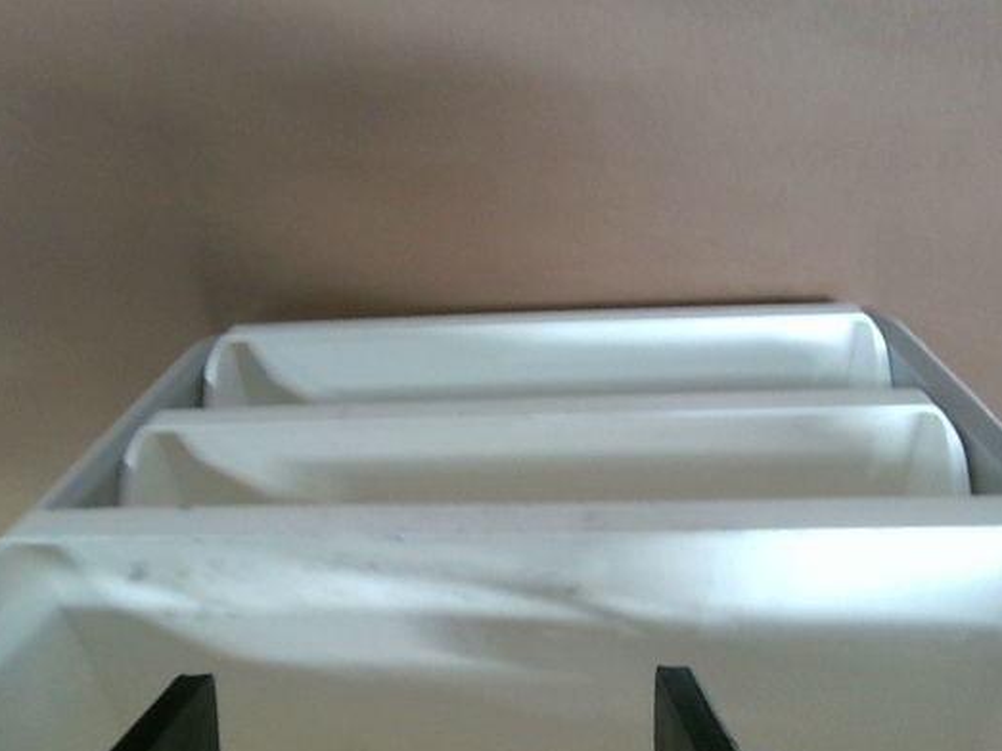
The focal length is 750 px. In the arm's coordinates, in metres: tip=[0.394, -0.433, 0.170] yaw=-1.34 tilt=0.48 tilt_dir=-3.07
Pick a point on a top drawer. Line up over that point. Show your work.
Top drawer: at (520, 610)
Where the gripper would land: (450, 618)
Gap right in the picture ≈ 0.017 m
Gap up in the picture ≈ 0.004 m
Picture right, in the arm's axes = (cos(yaw), sin(yaw)) = (cos(-1.34), sin(-1.34)) = (0.229, -0.973)
Picture up, in the arm's axes = (-sin(yaw), cos(yaw)) = (0.973, 0.229)
Move = gap right × picture right + gap up × picture up = 0.017 × (0.229, -0.973) + 0.004 × (0.973, 0.229) = (0.008, -0.016) m
Goal = tip + move = (0.394, -0.433) + (0.008, -0.016) = (0.402, -0.449) m
Distance to move = √(0.008² + (-0.016)²) = 0.018 m
Lined up before moving (within 0.02 m)? 0.018 < 0.02, so yes
